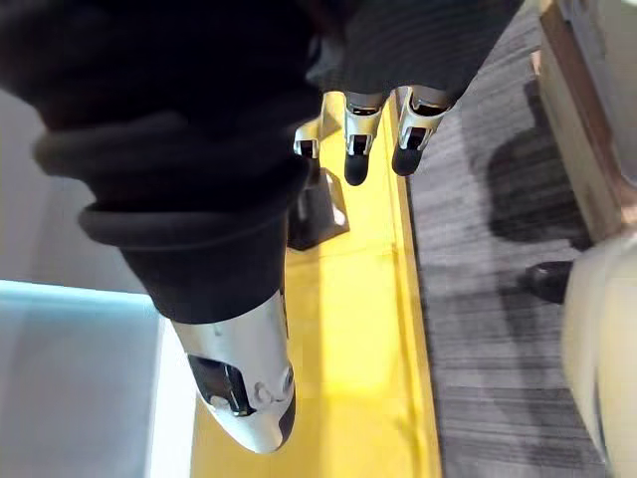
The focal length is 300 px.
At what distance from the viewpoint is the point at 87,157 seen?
0.052 m

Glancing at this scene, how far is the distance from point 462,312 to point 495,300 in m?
0.061

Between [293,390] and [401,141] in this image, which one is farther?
[401,141]

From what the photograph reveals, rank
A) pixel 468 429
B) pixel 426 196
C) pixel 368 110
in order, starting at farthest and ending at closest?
pixel 426 196 > pixel 468 429 > pixel 368 110

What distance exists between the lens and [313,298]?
52.0cm

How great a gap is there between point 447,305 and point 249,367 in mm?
601

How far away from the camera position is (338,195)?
53.7 cm

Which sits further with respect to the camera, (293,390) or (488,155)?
(488,155)

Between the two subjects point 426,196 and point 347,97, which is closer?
point 347,97

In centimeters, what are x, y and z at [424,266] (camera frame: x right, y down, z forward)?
(24.4, 3.5, 64.9)

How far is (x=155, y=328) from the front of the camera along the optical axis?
0.868 metres

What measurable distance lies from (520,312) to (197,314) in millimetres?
613

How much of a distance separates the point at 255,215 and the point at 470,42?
60 mm

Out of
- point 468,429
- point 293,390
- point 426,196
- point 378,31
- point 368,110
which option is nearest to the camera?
point 378,31

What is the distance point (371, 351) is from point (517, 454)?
31.7 centimetres

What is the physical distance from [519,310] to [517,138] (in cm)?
33.6

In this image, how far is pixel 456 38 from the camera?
63mm

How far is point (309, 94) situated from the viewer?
0.058 m

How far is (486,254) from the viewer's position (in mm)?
583

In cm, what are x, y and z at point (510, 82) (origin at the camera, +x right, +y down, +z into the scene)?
(41.6, -35.3, 62.5)

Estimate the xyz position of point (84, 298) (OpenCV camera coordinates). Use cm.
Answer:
(-56.1, 11.8, 73.3)

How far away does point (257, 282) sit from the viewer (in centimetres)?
7.2

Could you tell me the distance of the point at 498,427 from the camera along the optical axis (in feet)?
1.680
